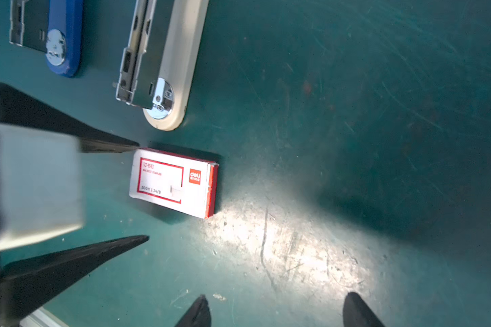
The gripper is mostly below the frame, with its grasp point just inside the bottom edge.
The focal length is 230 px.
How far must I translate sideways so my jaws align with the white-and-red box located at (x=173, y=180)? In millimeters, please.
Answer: left 72 millimeters
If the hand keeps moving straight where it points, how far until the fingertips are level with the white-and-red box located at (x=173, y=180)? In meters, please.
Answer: 0.088 meters
